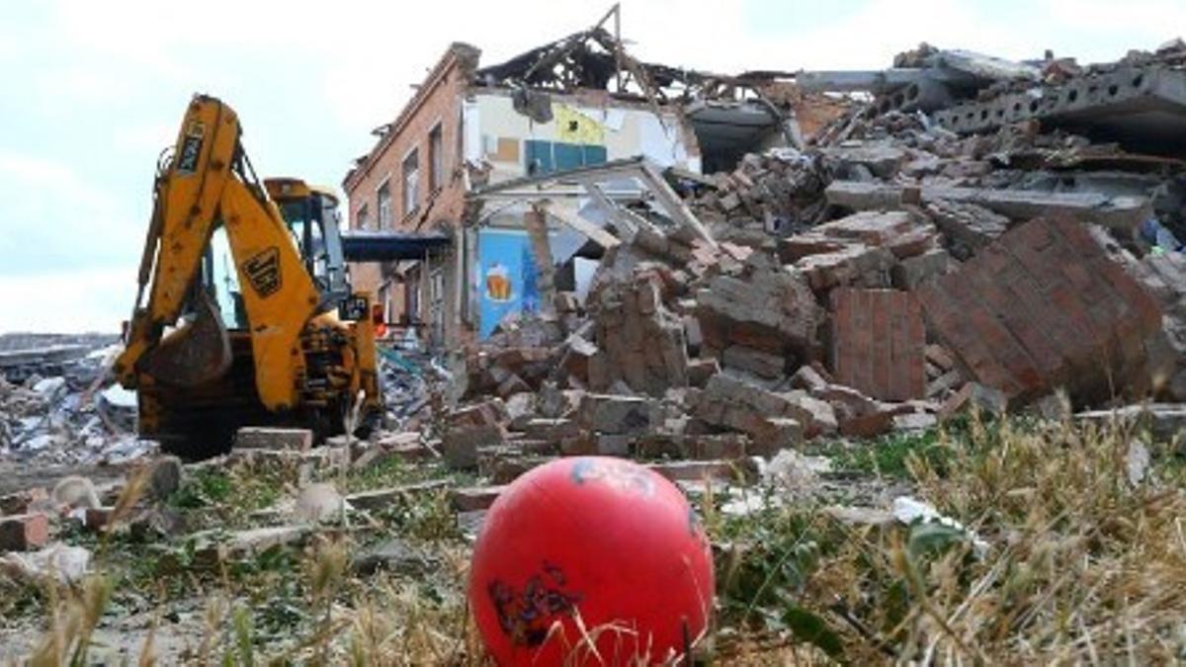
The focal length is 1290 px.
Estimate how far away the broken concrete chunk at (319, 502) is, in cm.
513.3
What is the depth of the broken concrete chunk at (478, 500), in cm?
503.1
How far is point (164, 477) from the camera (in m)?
6.848
